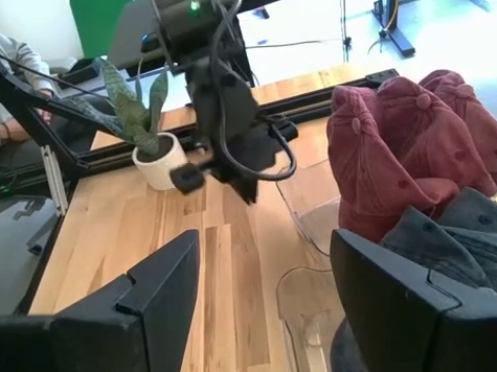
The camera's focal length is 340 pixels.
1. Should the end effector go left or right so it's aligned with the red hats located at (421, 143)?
right
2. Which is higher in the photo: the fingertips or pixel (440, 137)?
Pixel (440, 137).
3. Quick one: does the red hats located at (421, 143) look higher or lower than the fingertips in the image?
Higher.
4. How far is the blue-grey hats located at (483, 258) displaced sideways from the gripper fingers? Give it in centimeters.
right by 18.4
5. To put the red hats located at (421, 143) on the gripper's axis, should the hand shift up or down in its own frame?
down
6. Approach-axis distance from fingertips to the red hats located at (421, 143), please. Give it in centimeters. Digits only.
26.6
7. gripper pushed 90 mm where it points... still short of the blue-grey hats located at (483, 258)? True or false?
True.
